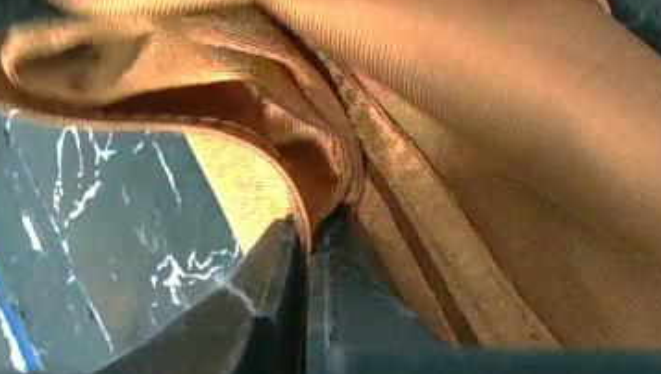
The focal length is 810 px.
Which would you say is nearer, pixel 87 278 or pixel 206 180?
pixel 206 180

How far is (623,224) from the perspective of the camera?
0.10m

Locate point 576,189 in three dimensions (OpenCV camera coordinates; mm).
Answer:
(33, 0, 106)

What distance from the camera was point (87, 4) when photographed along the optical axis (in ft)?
0.39

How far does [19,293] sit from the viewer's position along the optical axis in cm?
30.2

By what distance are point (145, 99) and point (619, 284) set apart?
86mm

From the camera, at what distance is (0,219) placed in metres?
0.30

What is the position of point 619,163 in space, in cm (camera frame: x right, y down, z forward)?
(3.6, -0.3, 9.9)

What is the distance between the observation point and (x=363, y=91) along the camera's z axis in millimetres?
129

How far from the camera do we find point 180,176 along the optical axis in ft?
0.64

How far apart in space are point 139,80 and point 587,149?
0.252 ft

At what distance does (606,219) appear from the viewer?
0.11 meters

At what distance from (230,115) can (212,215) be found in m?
0.05

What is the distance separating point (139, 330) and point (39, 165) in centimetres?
6.5

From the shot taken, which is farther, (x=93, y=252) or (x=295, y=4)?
(x=93, y=252)

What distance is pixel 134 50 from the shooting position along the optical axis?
0.445ft

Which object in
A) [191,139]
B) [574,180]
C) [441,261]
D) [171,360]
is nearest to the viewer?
[171,360]

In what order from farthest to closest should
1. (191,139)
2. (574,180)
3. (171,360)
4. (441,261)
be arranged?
(191,139) → (441,261) → (574,180) → (171,360)

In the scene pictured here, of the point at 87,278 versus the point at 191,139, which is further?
the point at 87,278

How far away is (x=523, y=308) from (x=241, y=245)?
73mm

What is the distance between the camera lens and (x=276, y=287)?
105mm

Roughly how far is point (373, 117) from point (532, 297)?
0.04m

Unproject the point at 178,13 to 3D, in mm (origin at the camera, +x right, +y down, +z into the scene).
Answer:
(-24, -27, 124)
